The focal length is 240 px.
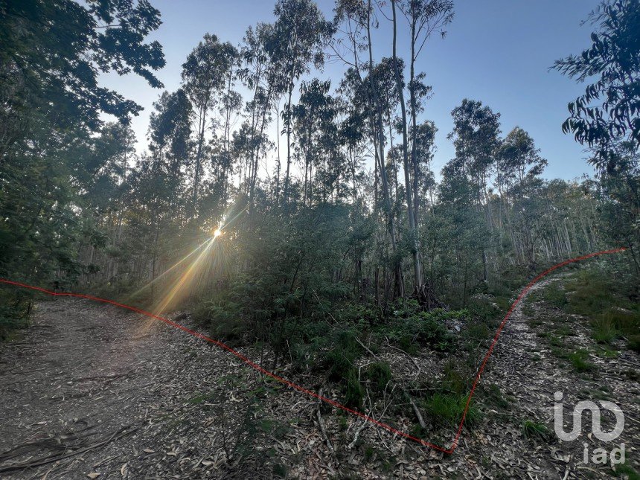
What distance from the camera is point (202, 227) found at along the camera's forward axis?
14.8 meters

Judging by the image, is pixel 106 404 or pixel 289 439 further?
pixel 106 404

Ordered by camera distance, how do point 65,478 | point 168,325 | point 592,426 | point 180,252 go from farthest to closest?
point 180,252
point 168,325
point 592,426
point 65,478

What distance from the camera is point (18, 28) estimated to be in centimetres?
576

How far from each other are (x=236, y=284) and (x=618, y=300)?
13.7 metres

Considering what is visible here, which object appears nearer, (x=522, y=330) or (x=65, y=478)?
(x=65, y=478)

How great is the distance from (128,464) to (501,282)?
23792 millimetres

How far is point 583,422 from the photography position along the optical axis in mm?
3684

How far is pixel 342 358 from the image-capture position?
4980 millimetres

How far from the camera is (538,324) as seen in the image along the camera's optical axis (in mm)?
8148

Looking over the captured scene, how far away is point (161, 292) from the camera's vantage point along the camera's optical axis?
15.3m

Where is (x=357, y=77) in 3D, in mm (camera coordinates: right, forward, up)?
(2715, 17422, 11719)

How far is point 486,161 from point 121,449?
31860 mm

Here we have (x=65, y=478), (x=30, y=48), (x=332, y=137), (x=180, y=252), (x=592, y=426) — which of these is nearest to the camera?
(x=65, y=478)

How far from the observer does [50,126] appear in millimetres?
7879

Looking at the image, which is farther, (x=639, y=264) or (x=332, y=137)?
(x=332, y=137)

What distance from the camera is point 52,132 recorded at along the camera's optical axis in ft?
29.2

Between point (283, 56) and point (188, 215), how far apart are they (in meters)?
12.8

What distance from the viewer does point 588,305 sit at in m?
9.33

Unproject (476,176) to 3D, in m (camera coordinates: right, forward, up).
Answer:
(16.67, 25.67, 6.81)

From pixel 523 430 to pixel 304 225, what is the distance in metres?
5.33

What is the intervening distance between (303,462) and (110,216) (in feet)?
127

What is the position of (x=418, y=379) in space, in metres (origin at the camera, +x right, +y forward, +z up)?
(1.91, 4.66, -2.69)
